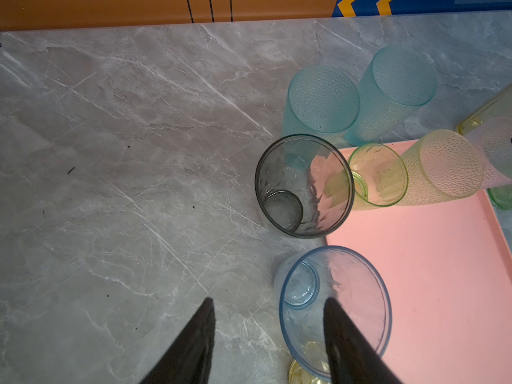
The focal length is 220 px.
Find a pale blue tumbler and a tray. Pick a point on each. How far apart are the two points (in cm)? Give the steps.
Pale blue tumbler: pixel (396, 87), depth ~ 24.2 cm
Tray: pixel (467, 333), depth ~ 29.0 cm
Offset across the image ~ 31.5 cm
Depth offset = 29.0 - 24.2 = 4.8 cm
Total distance = sqrt(offset across the image**2 + depth offset**2) = sqrt(31.5**2 + 4.8**2) = 31.9 cm
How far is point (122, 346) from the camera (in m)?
0.25
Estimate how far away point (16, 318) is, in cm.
24.6
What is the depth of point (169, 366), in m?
0.06
